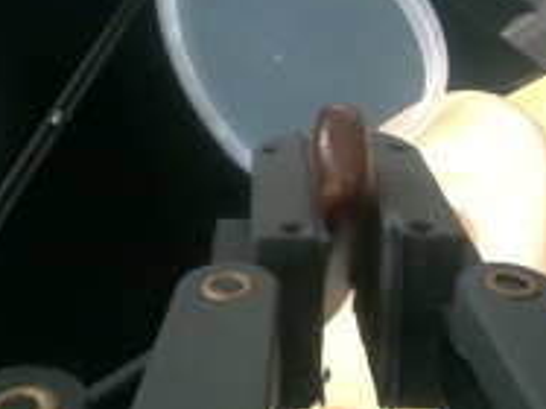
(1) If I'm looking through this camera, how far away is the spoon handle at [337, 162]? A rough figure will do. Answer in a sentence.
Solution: From where the picture was taken, the spoon handle at [337, 162] is about 4 in away.
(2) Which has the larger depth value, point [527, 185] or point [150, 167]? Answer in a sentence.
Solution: Of point [527, 185] and point [150, 167], the one with the larger depth is point [150, 167].
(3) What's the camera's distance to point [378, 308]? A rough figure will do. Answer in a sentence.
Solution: Point [378, 308] has a depth from the camera of 3 in.
